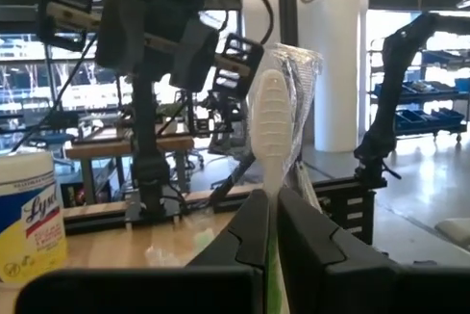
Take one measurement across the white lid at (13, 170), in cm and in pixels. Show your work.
Physical span ≈ 4.4 cm
Edge pixels: (11, 153), (15, 180)
Span in the image = √((15 - 11)² + (180 - 153)²) = 27 px
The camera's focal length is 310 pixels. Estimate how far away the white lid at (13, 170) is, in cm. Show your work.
Depth = focal length × physical span / span in the image = 310 × 4.4 / 27 = 50.5 cm
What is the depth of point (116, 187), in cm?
286.8
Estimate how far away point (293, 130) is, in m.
0.099
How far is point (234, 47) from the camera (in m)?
0.286
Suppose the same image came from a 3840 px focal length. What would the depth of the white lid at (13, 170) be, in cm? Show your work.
Depth = focal length × physical span / span in the image = 3840 × 4.4 / 27 = 625.8 cm
